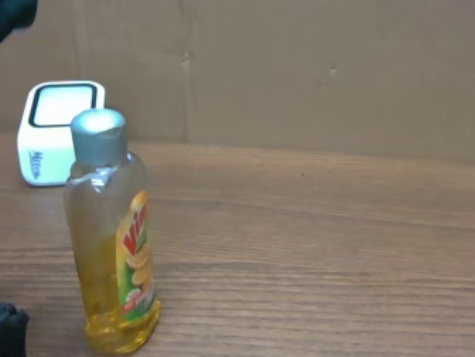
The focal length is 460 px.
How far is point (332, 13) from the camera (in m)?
0.556
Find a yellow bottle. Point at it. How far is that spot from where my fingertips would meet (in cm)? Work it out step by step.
Where the fingertips would meet: pixel (266, 329), depth ≈ 9.5 cm
Yellow bottle: pixel (106, 183), depth ≈ 27.1 cm
Ahead = object depth − fingertip depth = 27.1 − 9.5 = 17.6 cm
Right of the fingertips ≈ -9.4 cm
Down from the fingertips ≈ -2.1 cm
Distance = √(ahead² + right² + down²) = √(17.6² + (-9.4)² + (-2.1)²) = 20.1 cm
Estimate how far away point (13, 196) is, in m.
0.500
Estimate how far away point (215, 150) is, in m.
0.626
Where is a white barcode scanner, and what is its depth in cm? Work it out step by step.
Pixel: (60, 99)
Edges: (25, 181), (75, 80)
Apparent size = √((75 − 25)² + (181 − 80)²) = 113 px
True size ≈ 13.9 cm
Depth = focal length × true size ÷ apparent size = 460 × 13.9 ÷ 113 = 56.6 cm
